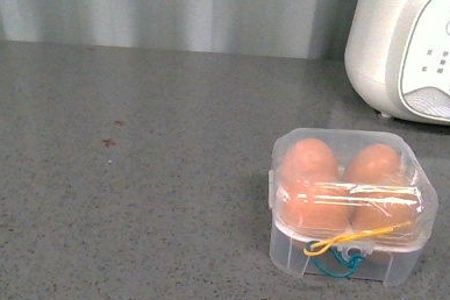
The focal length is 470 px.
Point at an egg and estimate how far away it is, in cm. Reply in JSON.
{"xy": [378, 163], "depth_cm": 32.2}
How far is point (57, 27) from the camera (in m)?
0.722
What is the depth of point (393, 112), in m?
0.519
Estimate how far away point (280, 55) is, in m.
0.735
